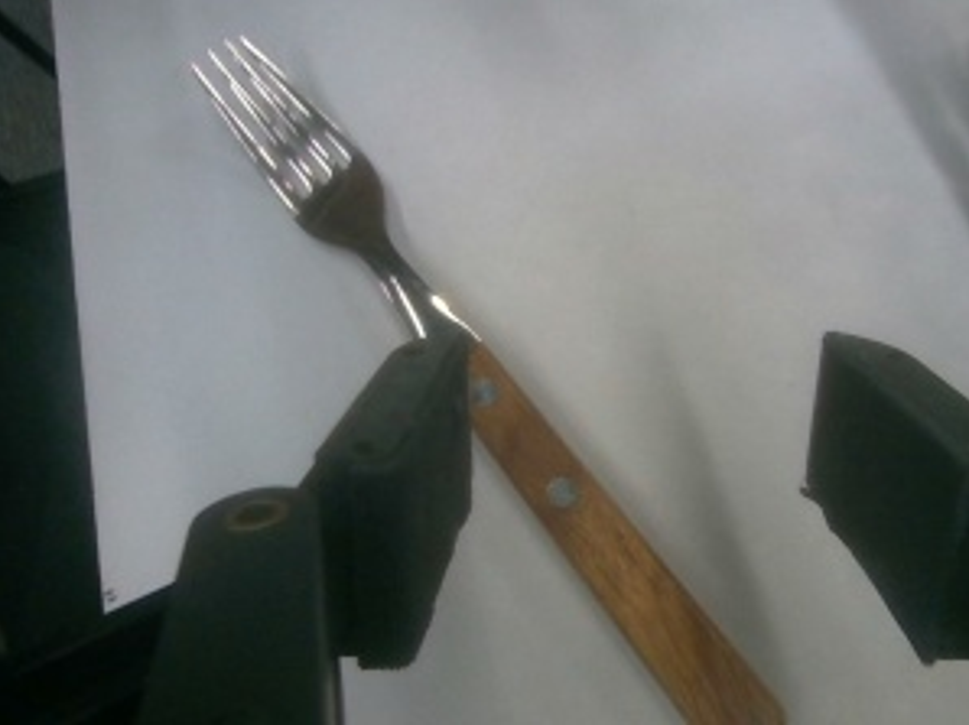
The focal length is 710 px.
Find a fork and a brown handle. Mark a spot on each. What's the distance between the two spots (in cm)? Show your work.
Fork: pixel (313, 164), depth ≈ 18.6 cm
Brown handle: pixel (710, 684), depth ≈ 13.4 cm
Gap across the image ≈ 14.7 cm
Depth gap = 18.6 - 13.4 = 5.2 cm
Total distance = sqrt(gap across the image^2 + depth gap^2) = sqrt(14.7^2 + 5.2^2) = 15.6 cm
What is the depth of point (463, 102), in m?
0.19
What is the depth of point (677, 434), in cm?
15.8
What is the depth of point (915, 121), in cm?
17.4
